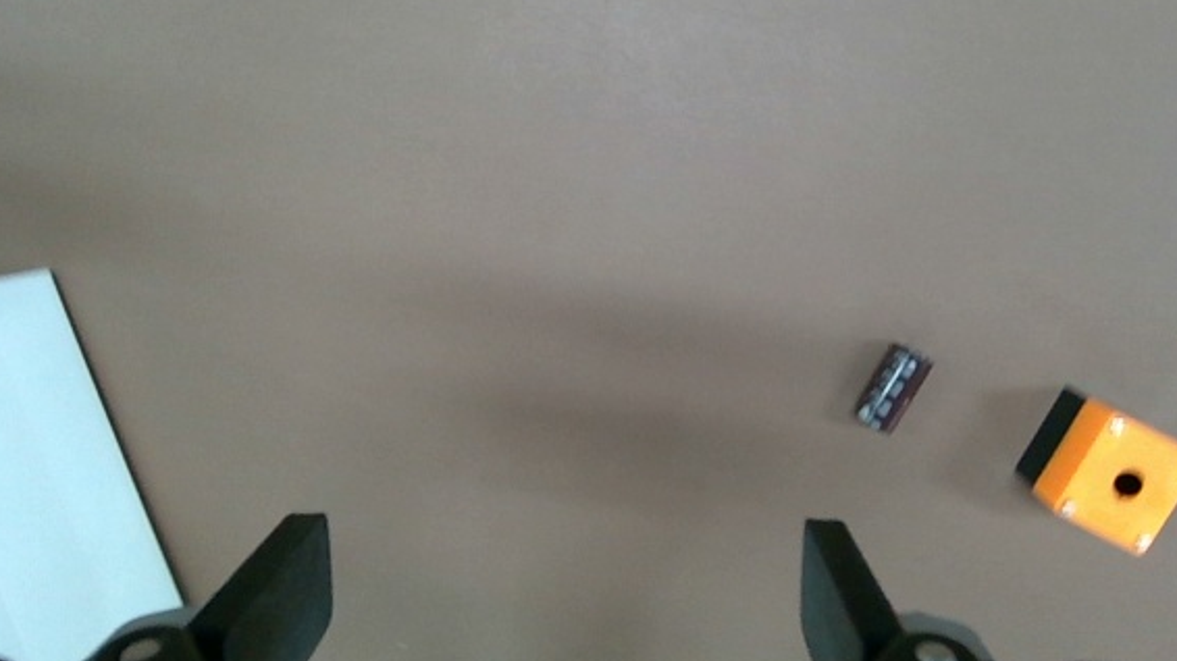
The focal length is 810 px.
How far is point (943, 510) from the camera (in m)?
0.61
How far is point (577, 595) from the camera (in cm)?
62.9
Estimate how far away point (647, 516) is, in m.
0.62
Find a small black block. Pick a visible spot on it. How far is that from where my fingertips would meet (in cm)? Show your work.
Where the fingertips would meet: pixel (574, 539), depth ≈ 16.4 cm
Small black block: pixel (893, 387), depth ≈ 56.9 cm
Ahead = object depth - fingertip depth = 56.9 - 16.4 = 40.5 cm
Right of the fingertips ≈ 19.9 cm
Down from the fingertips ≈ 4.0 cm
Distance = √(ahead² + right² + down²) = √(40.5² + 19.9² + 4.0²) = 45.3 cm
